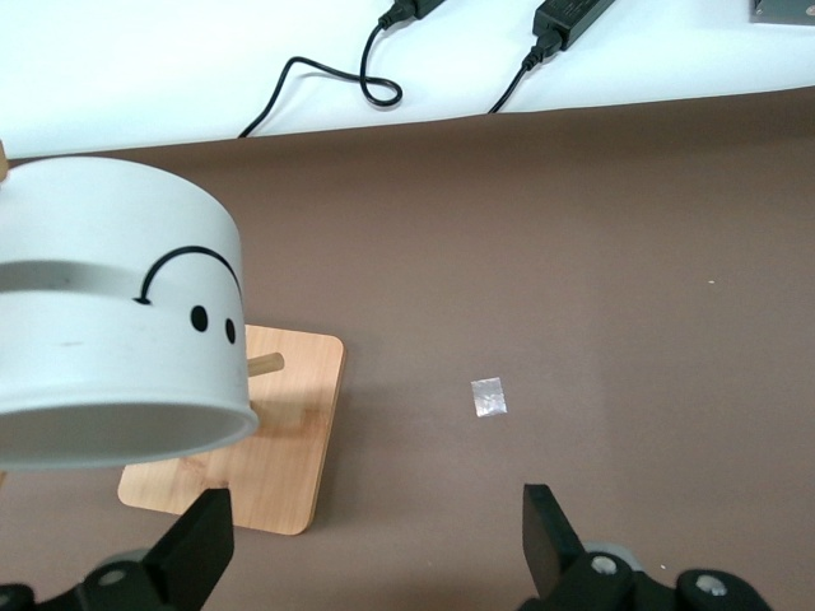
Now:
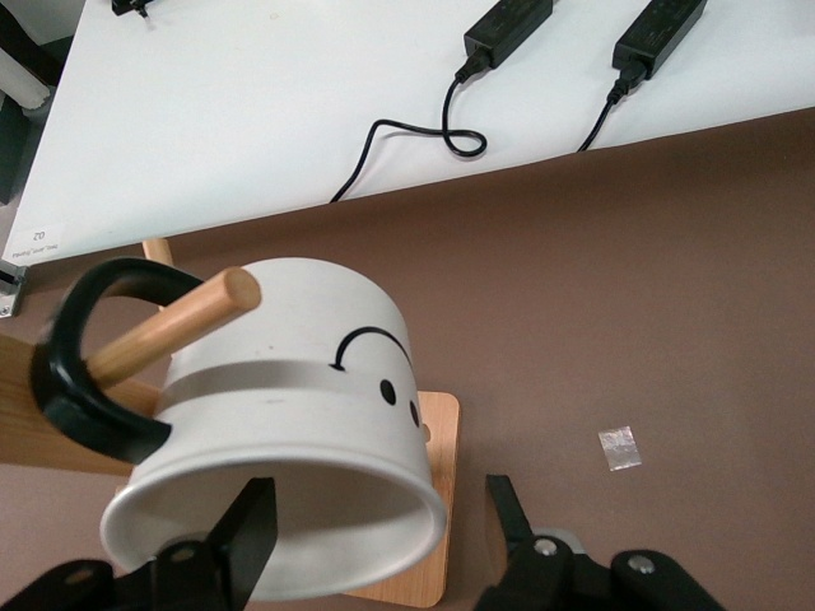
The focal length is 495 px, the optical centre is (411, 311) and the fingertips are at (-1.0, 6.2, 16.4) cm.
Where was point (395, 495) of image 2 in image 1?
[204, 423]
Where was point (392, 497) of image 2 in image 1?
[202, 425]
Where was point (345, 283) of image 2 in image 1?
[166, 193]
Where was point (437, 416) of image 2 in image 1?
[321, 358]
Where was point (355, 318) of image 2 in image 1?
[177, 236]
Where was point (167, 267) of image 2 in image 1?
out of view
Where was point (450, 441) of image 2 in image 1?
[330, 382]
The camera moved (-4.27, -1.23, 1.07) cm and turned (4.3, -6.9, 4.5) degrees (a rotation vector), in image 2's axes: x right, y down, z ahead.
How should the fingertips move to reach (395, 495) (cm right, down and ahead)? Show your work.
In image 1: (204, 423)
Lens distortion: small
With the camera's turn undone = (204, 423) rotated by (-4.3, 6.9, -4.5) degrees = (278, 471)
Shift in x = 278 - 395 = -117 px
Pixels from centre = 278 - 411 = -133 px
Depth = (focal length * move right - pixels from centre * move ahead) / shift = (495 * (-4.27) - (-133) * 1.07) / (-117) = (-2113.65 - (-142.31)) / (-117) = -1971.34 / (-117) = 16.8 cm
Right of the camera = (x - centre x) * depth / focal length = (395 - 411) * 16.8 / 495 = -0.5 cm
Down from the camera = (y - centre y) * depth / focal length = (495 - 311) * 16.8 / 495 = 6.2 cm
From the fingertips = (right, down, depth) - fingertips = (-0.5, 6.2, 16.8) - (-1.0, 6.2, 16.4) = (0.5, 0.0, 0.4) cm
Between the fingers? yes
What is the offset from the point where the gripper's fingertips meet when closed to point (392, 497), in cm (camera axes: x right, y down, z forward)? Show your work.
In image 1: (202, 425)
Lens distortion: small
With the camera's turn undone = (202, 425) rotated by (-4.3, 6.9, -4.5) degrees = (276, 473)
Shift in x = 276 - 392 = -116 px
Pixels from centre = 276 - 411 = -135 px
Depth = (focal length * move right - pixels from centre * move ahead) / shift = (495 * (-4.27) - (-135) * 1.07) / (-116) = (-2113.65 - (-144.45)) / (-116) = -1969.2 / (-116) = 17.0 cm
Right of the camera = (x - centre x) * depth / focal length = (392 - 411) * 17.0 / 495 = -0.7 cm
Down from the camera = (y - centre y) * depth / focal length = (497 - 311) * 17.0 / 495 = 6.4 cm
From the fingertips = (right, down, depth) - fingertips = (-0.7, 6.4, 17.0) - (-1.0, 6.2, 16.4) = (0.3, 0.2, 0.6) cm
Between the fingers? maybe
